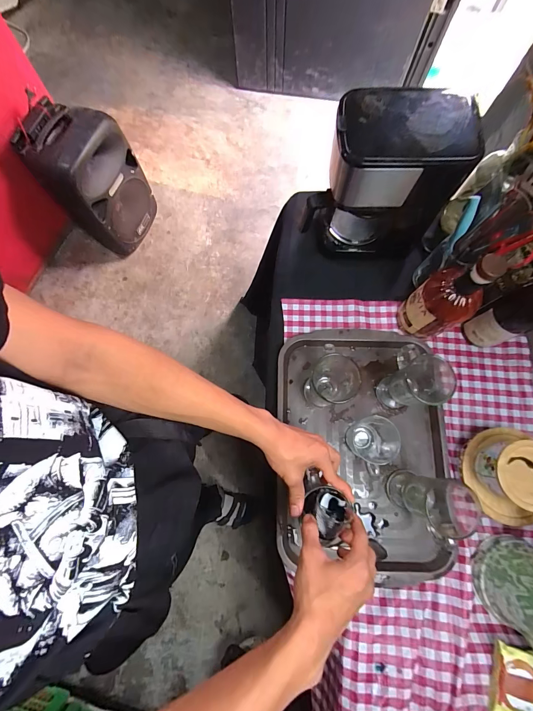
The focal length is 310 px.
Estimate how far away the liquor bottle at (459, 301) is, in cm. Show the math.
Edges: (396, 320), (506, 270)
Physical span ≈ 20.4 cm
Span in pixels = sqrt((506 - 396)^2 + (320 - 270)^2) = 121 px
Distance from the camera = focal length * physical span / span in pixels = 310 * 20.4 / 121 = 52.3 cm
